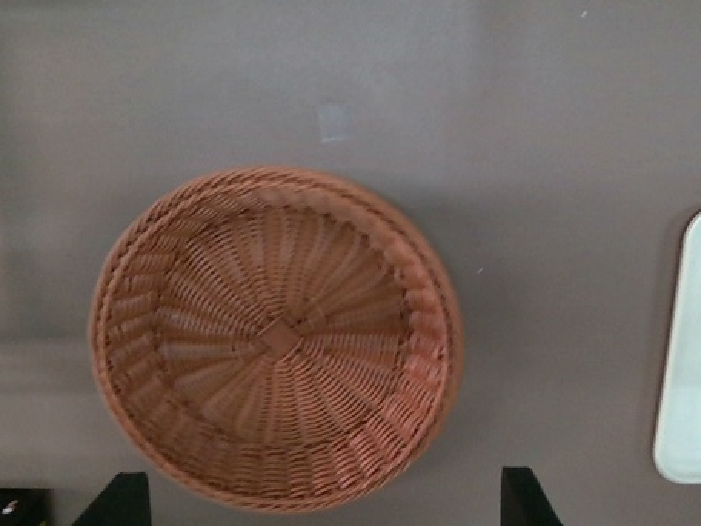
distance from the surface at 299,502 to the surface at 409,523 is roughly fourteen centimetres
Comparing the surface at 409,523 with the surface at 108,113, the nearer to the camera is the surface at 108,113.
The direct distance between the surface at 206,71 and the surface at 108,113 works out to nine centimetres.
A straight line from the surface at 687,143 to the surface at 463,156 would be nineteen centimetres long.
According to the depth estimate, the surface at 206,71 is forty-eight centimetres from the camera.
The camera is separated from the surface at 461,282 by fifty-two centimetres.
